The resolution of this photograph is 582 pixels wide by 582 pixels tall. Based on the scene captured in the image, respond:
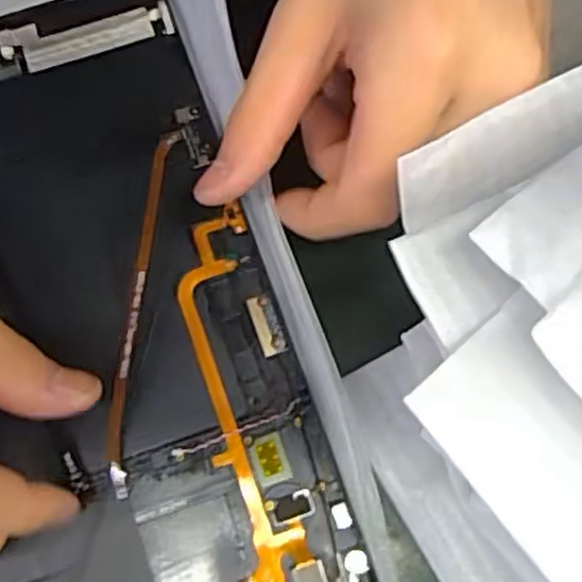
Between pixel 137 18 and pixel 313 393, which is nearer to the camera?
pixel 313 393

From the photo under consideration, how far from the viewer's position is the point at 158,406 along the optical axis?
0.239 metres

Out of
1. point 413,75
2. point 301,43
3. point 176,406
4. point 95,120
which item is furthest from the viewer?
point 95,120

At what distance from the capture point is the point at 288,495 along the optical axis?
232mm

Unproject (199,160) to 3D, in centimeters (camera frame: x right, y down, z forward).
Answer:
(-3.3, -4.6, 26.0)

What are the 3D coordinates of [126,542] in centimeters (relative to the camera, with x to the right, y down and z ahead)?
(-5.1, 7.7, 22.9)

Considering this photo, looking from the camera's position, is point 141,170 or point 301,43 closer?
point 301,43

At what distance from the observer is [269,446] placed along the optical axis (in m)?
0.236

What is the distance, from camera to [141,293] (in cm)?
24.8

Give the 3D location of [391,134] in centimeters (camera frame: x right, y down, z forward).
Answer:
(2.6, -4.1, 19.4)

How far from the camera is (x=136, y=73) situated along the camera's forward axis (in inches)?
10.59

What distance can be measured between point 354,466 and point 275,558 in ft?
0.119

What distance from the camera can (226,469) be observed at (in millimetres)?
234

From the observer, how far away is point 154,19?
0.896 feet

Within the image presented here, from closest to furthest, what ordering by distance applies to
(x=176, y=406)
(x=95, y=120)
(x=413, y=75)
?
(x=413, y=75) < (x=176, y=406) < (x=95, y=120)

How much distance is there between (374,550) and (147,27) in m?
0.200

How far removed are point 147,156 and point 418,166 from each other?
12.2 centimetres

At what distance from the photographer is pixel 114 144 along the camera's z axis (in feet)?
0.862

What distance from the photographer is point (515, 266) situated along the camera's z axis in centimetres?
13.7

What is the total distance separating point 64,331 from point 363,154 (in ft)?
0.382

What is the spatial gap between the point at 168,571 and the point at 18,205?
5.24 inches

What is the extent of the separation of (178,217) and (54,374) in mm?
72
